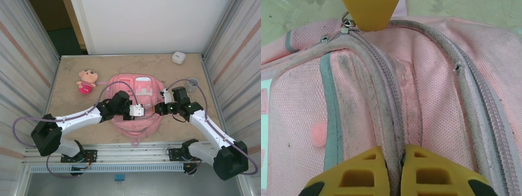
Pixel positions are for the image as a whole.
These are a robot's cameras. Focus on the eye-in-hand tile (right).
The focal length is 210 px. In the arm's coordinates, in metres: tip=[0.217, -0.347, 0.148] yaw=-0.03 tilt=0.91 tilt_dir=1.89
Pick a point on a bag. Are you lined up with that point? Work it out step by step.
Bag: at (448, 91)
Spot straight below the gripper: (446, 158)
Gap right in the picture ≈ 0.025 m
Gap up in the picture ≈ 0.032 m
Picture right, in the arm's axes = (cos(yaw), sin(yaw)) = (cos(-0.03), sin(-0.03)) = (1.000, -0.030)
Picture up, in the arm's axes = (-sin(yaw), cos(yaw)) = (0.030, 1.000)
Move = gap right · picture right + gap up · picture up = 0.025 · (1.000, -0.030) + 0.032 · (0.030, 1.000) = (0.026, 0.031) m
Goal = tip + move = (0.217, -0.347) + (0.026, 0.031) = (0.243, -0.316) m
Distance to move = √(0.026² + 0.031²) = 0.040 m
Lined up (within 0.02 m)? 0.040 ≥ 0.02, so no
